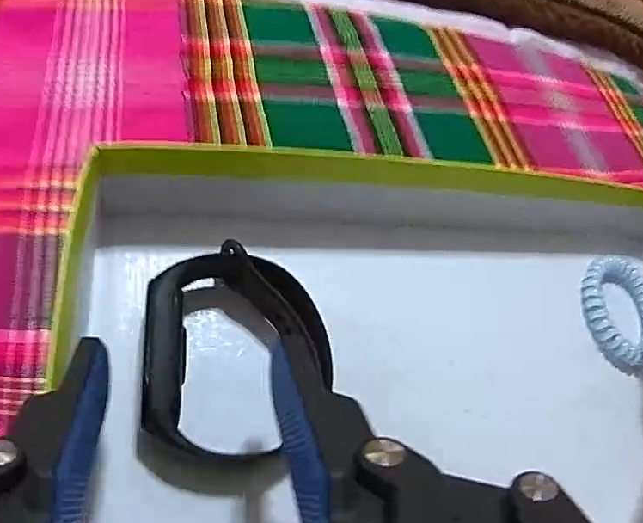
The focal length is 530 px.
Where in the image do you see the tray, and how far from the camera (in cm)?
(368, 170), 18.0 cm

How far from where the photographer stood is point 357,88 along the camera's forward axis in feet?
0.807

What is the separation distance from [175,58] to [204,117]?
0.125 ft

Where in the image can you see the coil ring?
[621,321]

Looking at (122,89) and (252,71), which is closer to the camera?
(122,89)

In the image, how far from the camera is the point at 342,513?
0.075 m

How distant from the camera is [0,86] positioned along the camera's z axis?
183 millimetres

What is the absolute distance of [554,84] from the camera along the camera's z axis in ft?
1.029

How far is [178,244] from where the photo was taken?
0.171 m

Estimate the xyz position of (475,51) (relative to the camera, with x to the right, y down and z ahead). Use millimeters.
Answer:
(102, -125, 302)

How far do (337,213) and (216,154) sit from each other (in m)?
0.051

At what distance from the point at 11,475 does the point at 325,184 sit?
13.5cm

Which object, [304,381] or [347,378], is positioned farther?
[347,378]

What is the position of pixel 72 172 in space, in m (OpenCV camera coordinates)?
(-0.089, -0.032, 0.174)

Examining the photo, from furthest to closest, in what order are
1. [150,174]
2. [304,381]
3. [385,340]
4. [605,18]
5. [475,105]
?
1. [605,18]
2. [475,105]
3. [385,340]
4. [150,174]
5. [304,381]

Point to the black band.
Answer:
[239,355]

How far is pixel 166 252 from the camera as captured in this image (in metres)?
0.169

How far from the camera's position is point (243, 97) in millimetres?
219

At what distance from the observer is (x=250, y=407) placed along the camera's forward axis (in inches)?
6.00

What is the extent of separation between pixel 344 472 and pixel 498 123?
0.233 meters
